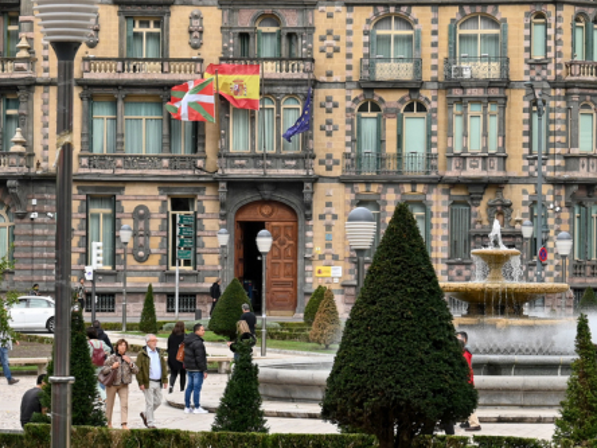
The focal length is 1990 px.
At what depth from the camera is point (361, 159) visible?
69703 millimetres

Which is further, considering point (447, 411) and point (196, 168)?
point (196, 168)

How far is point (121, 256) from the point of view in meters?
67.6

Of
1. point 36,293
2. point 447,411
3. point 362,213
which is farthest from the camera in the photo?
point 36,293

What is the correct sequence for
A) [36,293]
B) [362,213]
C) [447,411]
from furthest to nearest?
1. [36,293]
2. [362,213]
3. [447,411]

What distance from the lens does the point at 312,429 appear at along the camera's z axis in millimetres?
31680

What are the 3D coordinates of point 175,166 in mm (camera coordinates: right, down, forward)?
(-4299, -2025, 69705)

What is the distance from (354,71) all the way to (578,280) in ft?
35.1

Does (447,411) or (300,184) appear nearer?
(447,411)

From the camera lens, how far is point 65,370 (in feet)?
50.7

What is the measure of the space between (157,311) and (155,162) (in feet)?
17.1

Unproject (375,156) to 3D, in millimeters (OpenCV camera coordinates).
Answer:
(2715, -2360, 69620)

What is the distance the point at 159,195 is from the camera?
229 ft

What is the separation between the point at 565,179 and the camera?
68.4 m

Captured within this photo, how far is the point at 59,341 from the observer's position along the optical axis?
606 inches

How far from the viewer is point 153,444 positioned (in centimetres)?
2544

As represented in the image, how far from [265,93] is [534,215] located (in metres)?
10.3

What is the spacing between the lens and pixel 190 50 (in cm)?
6959

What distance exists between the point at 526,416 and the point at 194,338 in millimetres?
7057

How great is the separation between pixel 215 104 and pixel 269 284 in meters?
6.70

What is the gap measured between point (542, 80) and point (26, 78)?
17.9 metres

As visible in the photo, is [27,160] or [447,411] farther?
[27,160]

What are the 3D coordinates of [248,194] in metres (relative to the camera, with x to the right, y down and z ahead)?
(-1.77, -1.04, 69.99)
